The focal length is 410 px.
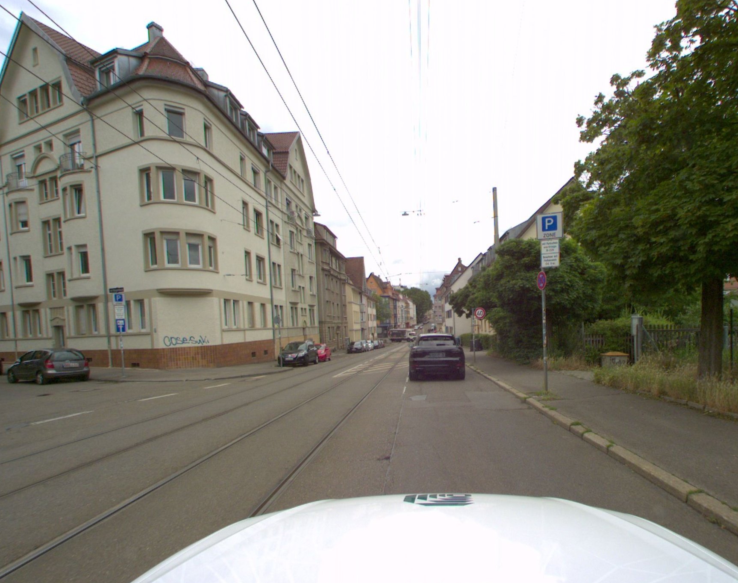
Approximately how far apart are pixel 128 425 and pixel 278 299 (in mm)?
26200

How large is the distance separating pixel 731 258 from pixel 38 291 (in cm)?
3466

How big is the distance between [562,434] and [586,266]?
1216cm

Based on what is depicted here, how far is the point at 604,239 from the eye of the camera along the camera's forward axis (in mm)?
6677

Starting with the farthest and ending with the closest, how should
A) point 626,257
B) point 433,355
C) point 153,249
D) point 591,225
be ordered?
point 153,249 → point 433,355 → point 591,225 → point 626,257

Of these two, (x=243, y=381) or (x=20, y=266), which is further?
(x=20, y=266)

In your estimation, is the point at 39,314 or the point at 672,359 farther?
the point at 39,314

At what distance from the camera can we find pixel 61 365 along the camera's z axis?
2071cm

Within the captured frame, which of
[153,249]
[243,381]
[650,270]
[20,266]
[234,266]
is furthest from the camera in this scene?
[20,266]

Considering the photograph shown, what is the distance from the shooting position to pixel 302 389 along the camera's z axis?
13307mm

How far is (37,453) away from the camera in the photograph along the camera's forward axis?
689 cm

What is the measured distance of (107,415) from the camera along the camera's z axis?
10.7 meters

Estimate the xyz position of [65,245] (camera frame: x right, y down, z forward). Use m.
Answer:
(-17.02, -2.40, 27.20)

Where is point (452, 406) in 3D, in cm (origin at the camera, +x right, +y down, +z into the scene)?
(180, 242, 846)

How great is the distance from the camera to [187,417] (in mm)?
9462

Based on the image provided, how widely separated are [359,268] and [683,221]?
7727cm

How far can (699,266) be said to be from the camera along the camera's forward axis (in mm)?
5100

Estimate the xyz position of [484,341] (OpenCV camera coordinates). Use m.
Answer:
(9.81, 4.14, 33.54)

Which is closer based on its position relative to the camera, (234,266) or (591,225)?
(591,225)

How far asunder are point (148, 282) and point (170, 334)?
2809 mm

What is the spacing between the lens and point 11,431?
974 centimetres

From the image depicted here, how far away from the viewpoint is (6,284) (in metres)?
31.5

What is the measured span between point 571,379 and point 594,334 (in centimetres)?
398
